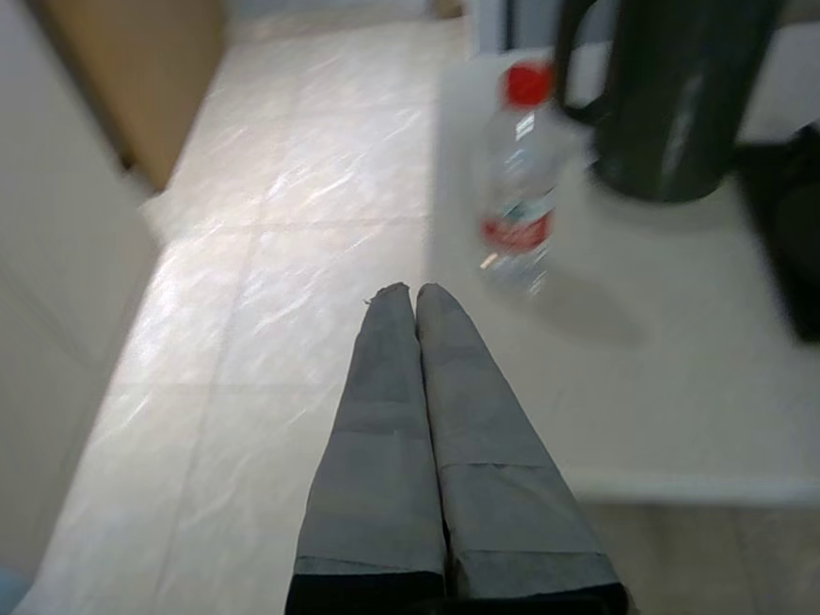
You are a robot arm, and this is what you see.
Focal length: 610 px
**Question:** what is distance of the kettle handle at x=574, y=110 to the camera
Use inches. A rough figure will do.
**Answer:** 22 in.

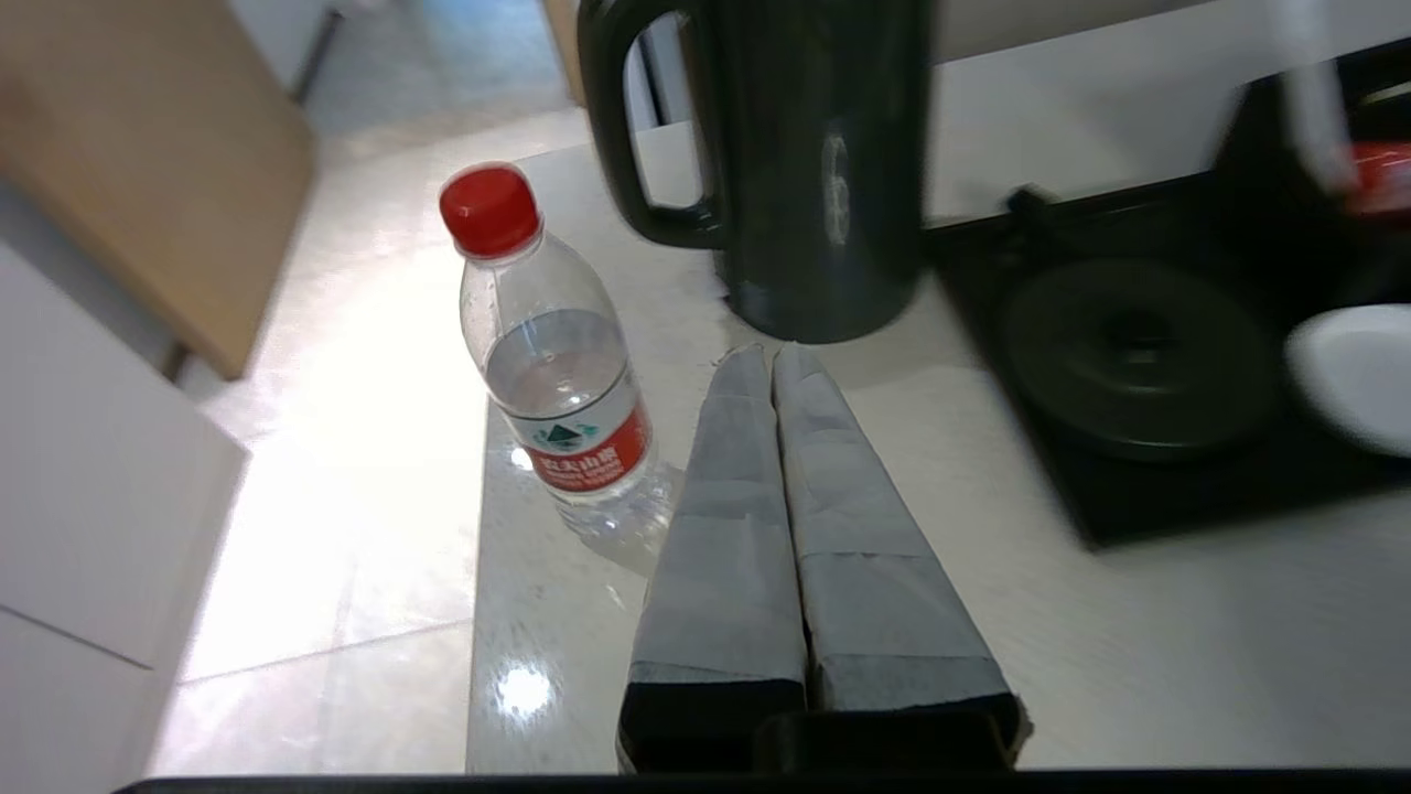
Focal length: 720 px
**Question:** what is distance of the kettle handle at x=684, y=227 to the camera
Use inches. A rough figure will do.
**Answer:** 16 in.

